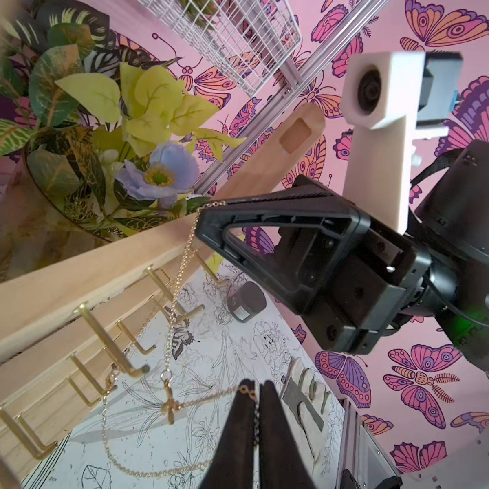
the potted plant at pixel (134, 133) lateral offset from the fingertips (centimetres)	10 to the left
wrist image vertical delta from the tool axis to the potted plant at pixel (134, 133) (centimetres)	6 up
